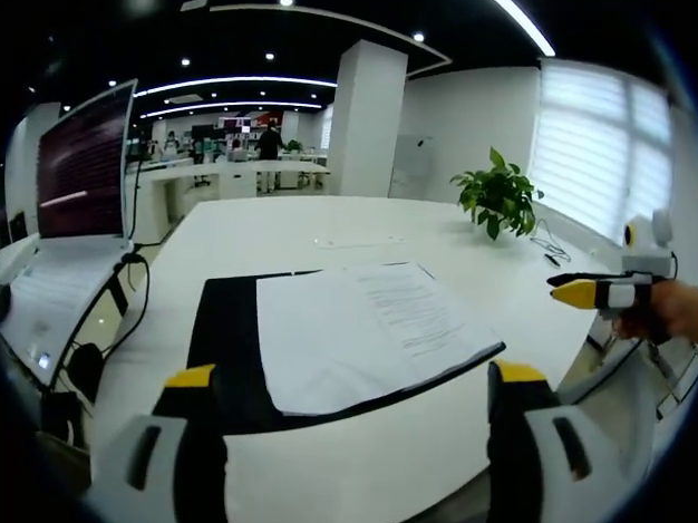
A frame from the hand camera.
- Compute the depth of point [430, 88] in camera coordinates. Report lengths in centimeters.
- Approximately 284.5 cm.
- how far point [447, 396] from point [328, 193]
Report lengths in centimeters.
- Approximately 315.0 cm.
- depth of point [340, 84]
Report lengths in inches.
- Approximately 101.5 in.
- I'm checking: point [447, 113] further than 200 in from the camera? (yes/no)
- No.
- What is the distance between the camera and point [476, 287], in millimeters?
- Approximately 502 mm.
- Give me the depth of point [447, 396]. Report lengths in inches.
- Approximately 9.7 in.
